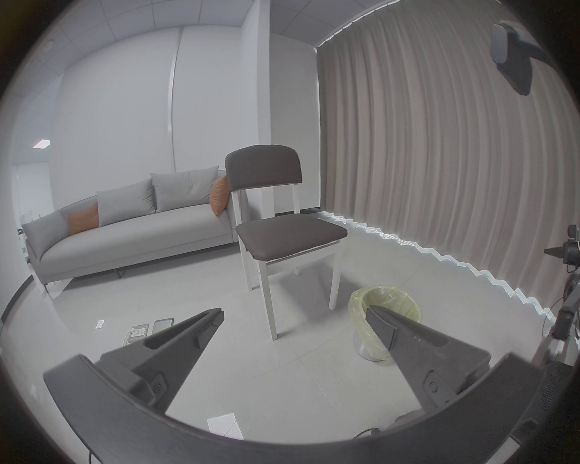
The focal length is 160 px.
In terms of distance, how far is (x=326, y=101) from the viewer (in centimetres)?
186.8

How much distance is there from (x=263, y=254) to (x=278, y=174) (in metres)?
0.469

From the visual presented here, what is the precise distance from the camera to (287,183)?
80.2 centimetres

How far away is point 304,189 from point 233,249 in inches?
56.13

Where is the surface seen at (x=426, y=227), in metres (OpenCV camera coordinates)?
(1.279, -0.061, 1.195)

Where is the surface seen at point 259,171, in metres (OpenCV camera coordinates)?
(-0.149, -0.295, 0.708)

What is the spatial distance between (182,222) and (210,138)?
1102 millimetres

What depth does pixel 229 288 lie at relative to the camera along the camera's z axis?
36.31 inches

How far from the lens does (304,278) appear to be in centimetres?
101.8

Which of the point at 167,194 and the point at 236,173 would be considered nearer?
the point at 236,173

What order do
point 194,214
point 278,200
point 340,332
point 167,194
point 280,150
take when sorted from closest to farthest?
point 340,332
point 280,150
point 194,214
point 167,194
point 278,200

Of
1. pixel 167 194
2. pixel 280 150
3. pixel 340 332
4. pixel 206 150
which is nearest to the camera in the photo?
pixel 340 332

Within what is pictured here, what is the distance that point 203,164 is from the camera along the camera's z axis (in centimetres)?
157.6

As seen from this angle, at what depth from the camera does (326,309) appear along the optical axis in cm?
75.9

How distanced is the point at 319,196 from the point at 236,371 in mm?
2451

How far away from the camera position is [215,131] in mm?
1488

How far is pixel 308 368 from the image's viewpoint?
478 mm

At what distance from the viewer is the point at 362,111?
1444 millimetres

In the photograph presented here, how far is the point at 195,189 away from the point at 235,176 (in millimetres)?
1022

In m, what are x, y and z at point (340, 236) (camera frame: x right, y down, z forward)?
(0.182, 0.012, 0.565)

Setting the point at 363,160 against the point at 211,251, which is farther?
the point at 363,160

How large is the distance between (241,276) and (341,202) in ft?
5.529

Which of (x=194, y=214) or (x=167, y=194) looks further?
(x=167, y=194)
